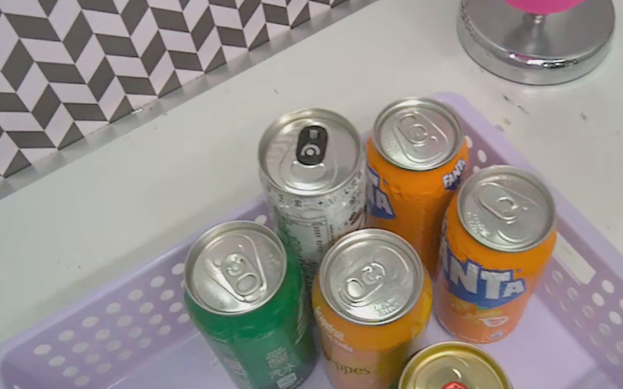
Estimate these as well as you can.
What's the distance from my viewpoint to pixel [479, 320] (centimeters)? 33.0cm.
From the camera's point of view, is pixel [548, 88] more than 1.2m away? Nope.
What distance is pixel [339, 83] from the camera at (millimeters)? 529mm.
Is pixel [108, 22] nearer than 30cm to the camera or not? Nope.
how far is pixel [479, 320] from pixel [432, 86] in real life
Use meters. 0.256m.
